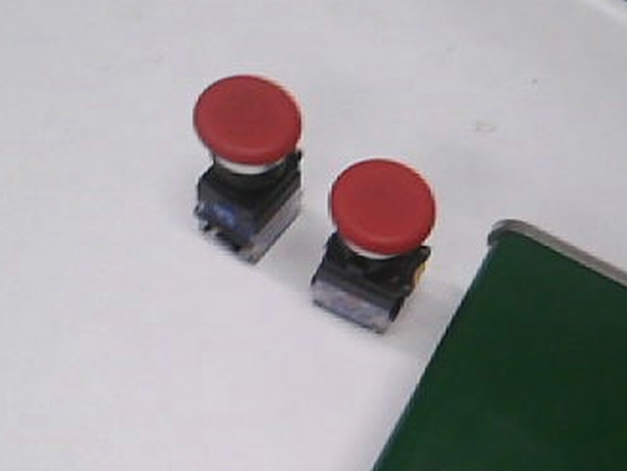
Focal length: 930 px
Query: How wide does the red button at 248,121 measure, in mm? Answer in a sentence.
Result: The red button at 248,121 is approximately 37 mm in width.
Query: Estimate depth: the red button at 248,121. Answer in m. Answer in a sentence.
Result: From the lens, the red button at 248,121 is about 0.332 m away.
